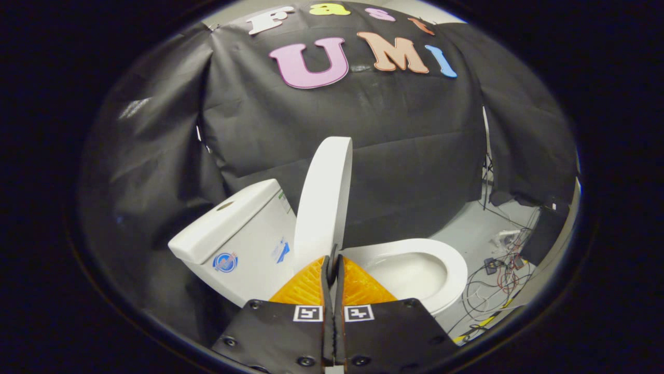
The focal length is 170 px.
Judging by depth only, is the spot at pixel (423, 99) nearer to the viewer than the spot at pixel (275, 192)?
No
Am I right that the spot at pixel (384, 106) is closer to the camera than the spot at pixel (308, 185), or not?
No
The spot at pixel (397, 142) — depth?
65.4 centimeters
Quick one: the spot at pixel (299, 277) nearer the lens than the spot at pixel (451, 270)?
Yes
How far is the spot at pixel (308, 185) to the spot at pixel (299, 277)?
8.1 centimeters
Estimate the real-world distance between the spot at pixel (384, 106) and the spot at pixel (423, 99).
21.7 centimeters
